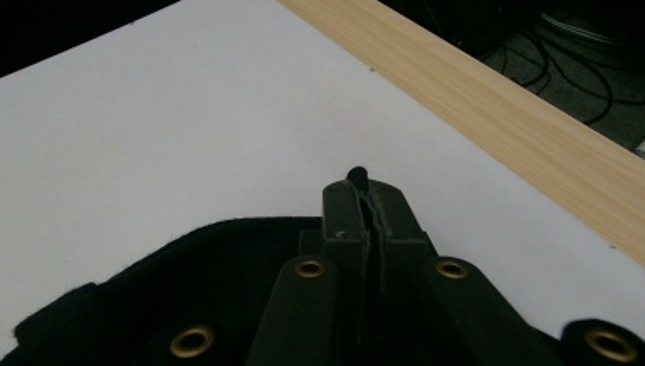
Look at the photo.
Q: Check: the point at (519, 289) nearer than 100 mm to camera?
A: no
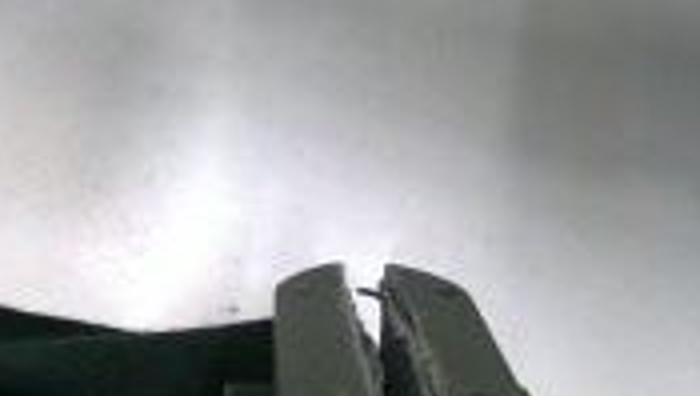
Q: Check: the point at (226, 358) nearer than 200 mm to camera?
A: yes
